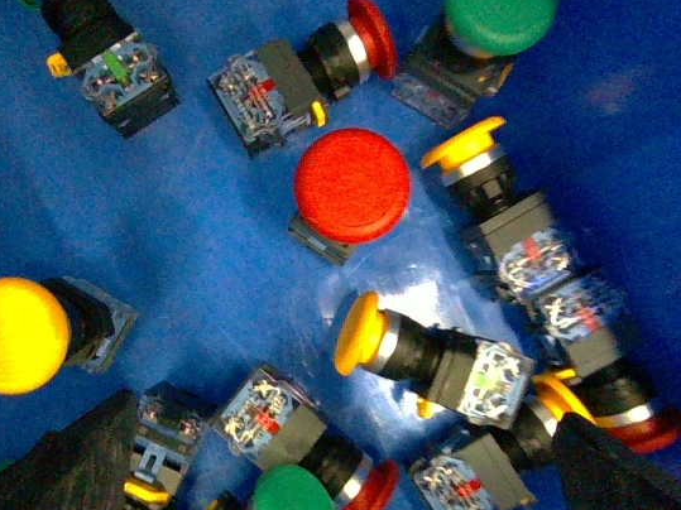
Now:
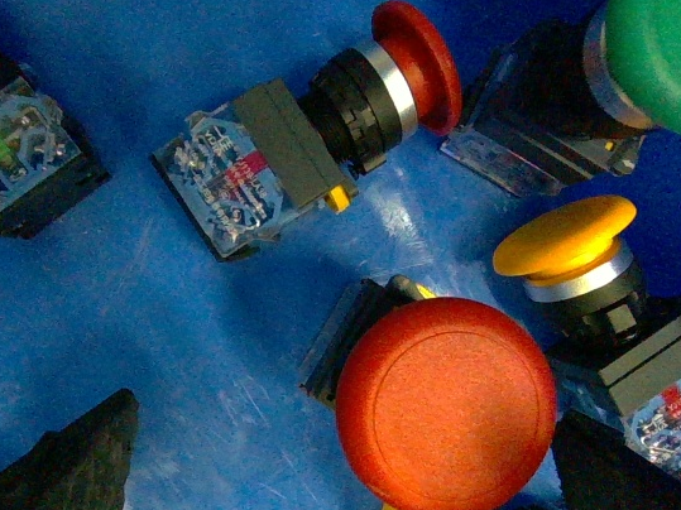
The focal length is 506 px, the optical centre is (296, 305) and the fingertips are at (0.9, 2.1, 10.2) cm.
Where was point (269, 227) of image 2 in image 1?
[274, 125]
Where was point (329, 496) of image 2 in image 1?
[308, 321]
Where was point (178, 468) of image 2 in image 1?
[208, 293]
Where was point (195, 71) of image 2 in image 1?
[238, 37]
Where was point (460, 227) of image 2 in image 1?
[404, 145]
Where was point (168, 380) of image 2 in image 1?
[206, 234]
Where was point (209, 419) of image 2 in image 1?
[230, 262]
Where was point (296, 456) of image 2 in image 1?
[287, 290]
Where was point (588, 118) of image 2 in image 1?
[464, 59]
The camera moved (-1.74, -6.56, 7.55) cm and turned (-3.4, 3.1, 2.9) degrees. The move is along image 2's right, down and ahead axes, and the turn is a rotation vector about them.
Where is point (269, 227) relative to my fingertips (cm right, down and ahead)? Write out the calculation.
Same point in image 1: (274, 125)
Lens distortion: small
Without the rotation = (274, 125) rotated by (3.4, -3.1, -2.9) degrees = (236, 92)
Disparity in y = 92 − 227 = -135 px
Pixels from centre = 92 − 305 = -213 px
Depth = (focal length × move down − pixels from centre × move ahead) ÷ disparity = (506 × (-6.56) − (-213) × 7.55) ÷ (-135) = (-3319.36 − (-1608.15)) ÷ (-135) = -1711.21 ÷ (-135) = 12.7 cm
Right of the camera = (x − centre x) × depth ÷ focal length = (269 − 296) × 12.7 ÷ 506 = -0.7 cm
Down from the camera = (y − centre y) × depth ÷ focal length = (227 − 305) × 12.7 ÷ 506 = -2.0 cm
Offset = (right, down, depth) − fingertips = (-0.7, -2.0, 12.7) − (0.9, 2.1, 10.2) = (-1.6, -4.1, 2.5) cm
Between the fingers? no
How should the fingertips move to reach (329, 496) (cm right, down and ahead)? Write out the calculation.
Same point in image 1: (308, 321)
Lens distortion: small
Without the rotation = (308, 321) rotated by (3.4, -3.1, -2.9) degrees = (281, 291)
Disparity in y = 291 − 496 = -205 px
Pixels from centre = 291 − 305 = -14 px
Depth = (focal length × move down − pixels from centre × move ahead) ÷ disparity = (506 × (-6.56) − (-14) × 7.55) ÷ (-205) = (-3319.36 − (-105.7)) ÷ (-205) = -3213.66 ÷ (-205) = 15.7 cm
Right of the camera = (x − centre x) × depth ÷ focal length = (329 − 296) × 15.7 ÷ 506 = 1.0 cm
Down from the camera = (y − centre y) × depth ÷ focal length = (496 − 305) × 15.7 ÷ 506 = 5.9 cm
Offset = (right, down, depth) − fingertips = (1.0, 5.9, 15.7) − (0.9, 2.1, 10.2) = (0.1, 3.8, 5.5) cm
Between the fingers? no
